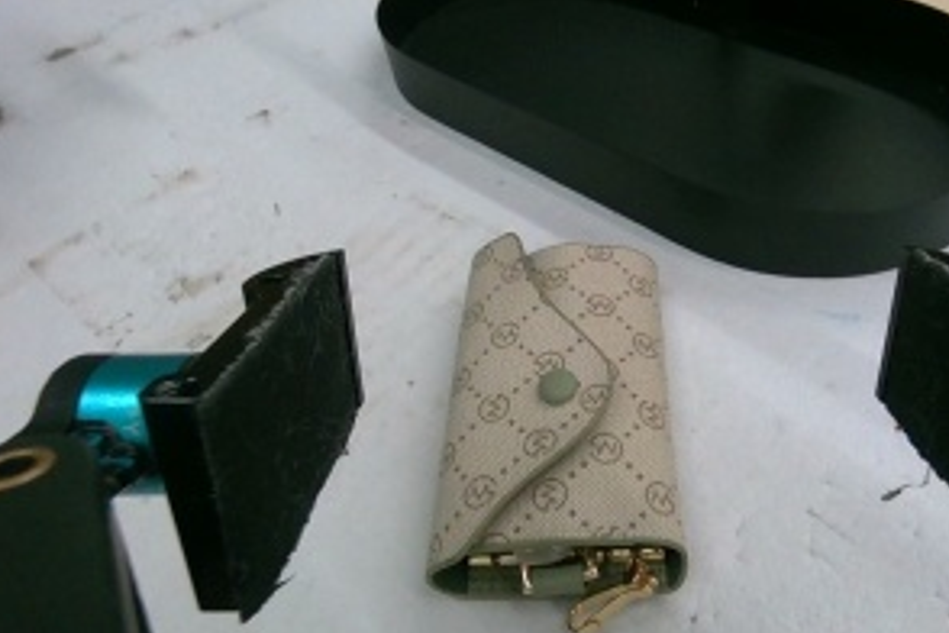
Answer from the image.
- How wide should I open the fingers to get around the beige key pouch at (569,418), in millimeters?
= 58
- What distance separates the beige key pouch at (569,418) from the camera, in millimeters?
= 176
